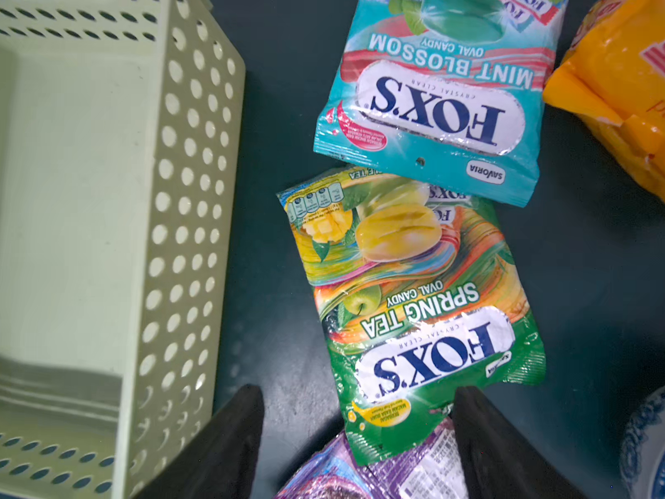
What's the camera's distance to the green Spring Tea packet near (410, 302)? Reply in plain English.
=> Roughly 18 cm from the viewpoint.
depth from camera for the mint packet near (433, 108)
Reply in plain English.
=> Roughly 17 cm from the viewpoint.
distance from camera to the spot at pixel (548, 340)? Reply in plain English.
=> Somewhere near 18 cm.
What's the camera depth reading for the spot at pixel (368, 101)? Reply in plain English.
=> 17 cm or so.
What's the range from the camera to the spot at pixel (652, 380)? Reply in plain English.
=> 17 cm.
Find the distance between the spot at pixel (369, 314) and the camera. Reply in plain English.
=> It's about 18 cm away.
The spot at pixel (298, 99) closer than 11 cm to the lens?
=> no
